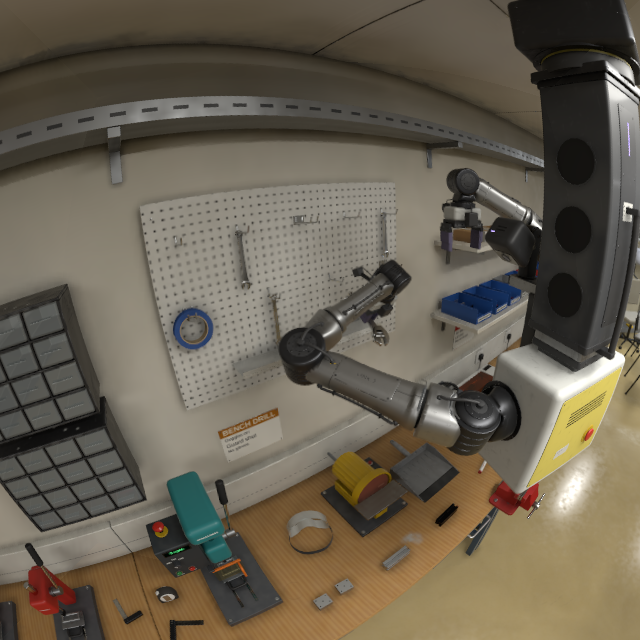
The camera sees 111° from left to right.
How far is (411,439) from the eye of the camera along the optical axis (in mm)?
1521

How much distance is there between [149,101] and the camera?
0.522 m

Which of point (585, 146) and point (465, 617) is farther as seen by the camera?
point (465, 617)

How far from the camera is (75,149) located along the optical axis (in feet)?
1.901

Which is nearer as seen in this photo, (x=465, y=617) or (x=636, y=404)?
(x=465, y=617)

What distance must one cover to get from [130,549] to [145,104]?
145.7 centimetres

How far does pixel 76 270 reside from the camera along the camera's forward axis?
67.6 cm

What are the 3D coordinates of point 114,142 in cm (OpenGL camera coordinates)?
(-45.1, 39.0, -55.1)

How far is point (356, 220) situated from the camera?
1.110m

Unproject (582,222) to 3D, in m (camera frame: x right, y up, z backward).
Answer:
(0.438, 0.163, -0.410)

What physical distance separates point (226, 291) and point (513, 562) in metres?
2.241

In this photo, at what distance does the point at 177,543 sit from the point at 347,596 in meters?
0.578

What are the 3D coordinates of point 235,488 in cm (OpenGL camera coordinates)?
(-32.6, -65.0, -112.7)

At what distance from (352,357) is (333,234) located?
515mm

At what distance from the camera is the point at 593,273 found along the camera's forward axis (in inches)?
16.11

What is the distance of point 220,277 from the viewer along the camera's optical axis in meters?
0.896

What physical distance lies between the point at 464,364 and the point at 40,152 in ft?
7.058

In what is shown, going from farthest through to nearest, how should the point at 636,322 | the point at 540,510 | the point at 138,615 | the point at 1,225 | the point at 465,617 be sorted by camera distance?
the point at 636,322 → the point at 540,510 → the point at 465,617 → the point at 138,615 → the point at 1,225

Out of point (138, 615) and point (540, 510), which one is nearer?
point (138, 615)

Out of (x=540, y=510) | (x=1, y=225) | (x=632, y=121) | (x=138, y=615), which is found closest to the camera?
(x=632, y=121)

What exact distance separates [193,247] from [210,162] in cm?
24.2

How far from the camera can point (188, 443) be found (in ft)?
3.299

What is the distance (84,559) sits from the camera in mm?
802
